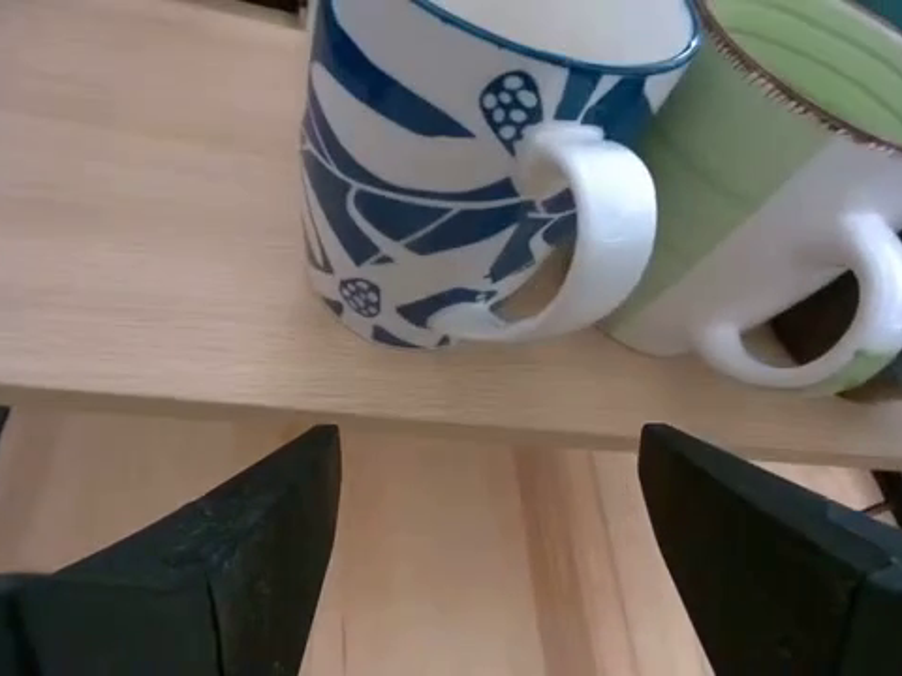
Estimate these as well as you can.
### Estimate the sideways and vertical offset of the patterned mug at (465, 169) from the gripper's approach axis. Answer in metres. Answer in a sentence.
It's 0.005 m to the left and 0.044 m up.

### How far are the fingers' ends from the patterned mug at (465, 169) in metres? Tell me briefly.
Around 0.057 m, I'd say.

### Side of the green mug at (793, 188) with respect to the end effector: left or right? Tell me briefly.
Going by the photo, right.

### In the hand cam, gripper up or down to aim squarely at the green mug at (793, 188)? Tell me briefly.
Up, in its own frame.

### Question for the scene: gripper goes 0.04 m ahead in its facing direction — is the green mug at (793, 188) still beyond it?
Yep

